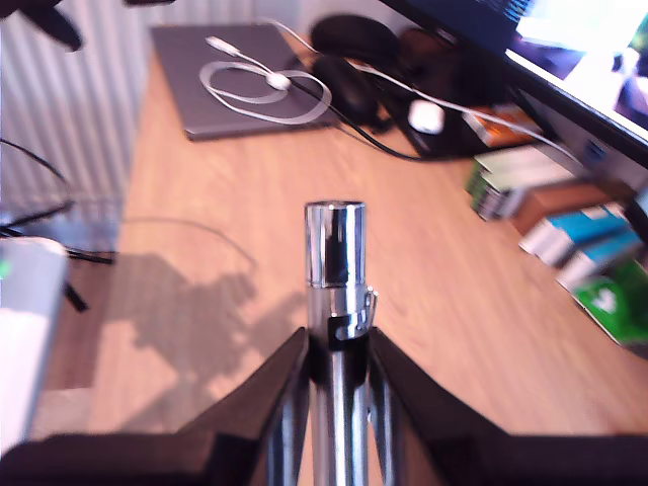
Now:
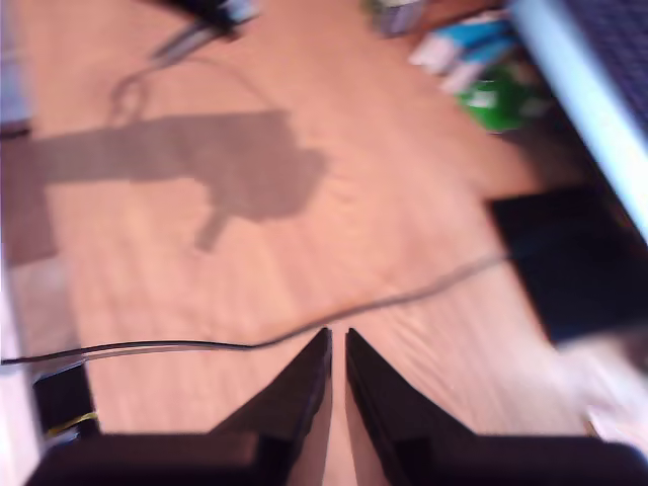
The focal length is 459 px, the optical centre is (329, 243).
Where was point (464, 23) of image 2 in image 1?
[582, 214]
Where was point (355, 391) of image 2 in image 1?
on the gripper
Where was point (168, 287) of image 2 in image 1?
hidden
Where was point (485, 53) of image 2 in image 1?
[606, 248]
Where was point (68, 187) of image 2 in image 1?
[125, 329]
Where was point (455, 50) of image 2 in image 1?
[573, 241]
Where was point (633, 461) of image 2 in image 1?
on the gripper
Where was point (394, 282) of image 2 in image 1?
out of view
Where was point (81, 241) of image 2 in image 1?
[115, 392]
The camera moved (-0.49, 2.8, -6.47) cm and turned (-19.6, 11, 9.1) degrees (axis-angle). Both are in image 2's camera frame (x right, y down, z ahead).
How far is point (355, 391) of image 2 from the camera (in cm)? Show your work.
Same point in image 1: it moves with the camera, so can't triangulate
Depth ≈ 10.1 cm
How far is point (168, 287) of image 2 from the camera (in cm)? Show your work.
Same point in image 1: hidden, so can't triangulate
Depth ≈ 42.6 cm
